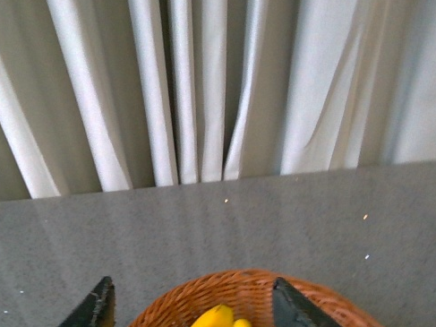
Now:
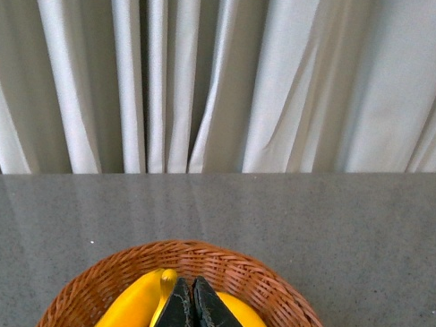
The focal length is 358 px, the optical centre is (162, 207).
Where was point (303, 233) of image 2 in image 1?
[361, 240]
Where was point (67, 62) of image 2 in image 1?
[89, 79]
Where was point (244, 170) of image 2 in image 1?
[284, 172]
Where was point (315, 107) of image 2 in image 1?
[359, 99]
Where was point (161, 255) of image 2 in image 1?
[218, 289]
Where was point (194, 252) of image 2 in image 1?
[254, 282]
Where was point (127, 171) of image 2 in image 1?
[159, 184]
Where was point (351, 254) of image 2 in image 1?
[420, 262]
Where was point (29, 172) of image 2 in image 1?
[59, 194]
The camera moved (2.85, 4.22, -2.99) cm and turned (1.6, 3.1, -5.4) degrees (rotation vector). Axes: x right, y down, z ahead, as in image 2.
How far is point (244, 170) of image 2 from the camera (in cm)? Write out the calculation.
Match in image 1: (284, 172)
Lens distortion: small
Corrected for the turn = (284, 172) rotated by (-1.6, -3.1, 5.4) degrees = (265, 193)
Parallax in y = 193 - 170 = 23 px
Pixels from centre = 193 - 207 = -14 px
Depth = (focal length × move down - pixels from centre × move ahead) / parallax = (358 × 4.22 - (-14) × (-2.99)) / 23 = (1510.76 - 41.86) / 23 = 1468.9 / 23 = 63.9 cm
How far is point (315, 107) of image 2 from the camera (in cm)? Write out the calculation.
Match in image 1: (359, 99)
Lens distortion: small
Corrected for the turn = (359, 99) rotated by (-1.6, -3.1, 5.4) degrees = (342, 130)
Parallax in x = 342 - 315 = 27 px
Pixels from centre = 342 - 162 = 180 px
Depth = (focal length × move right - pixels from centre × move ahead) / parallax = (358 × 2.85 - 180 × (-2.99)) / 27 = (1020.3 - (-538.2)) / 27 = 1558.5 / 27 = 57.7 cm
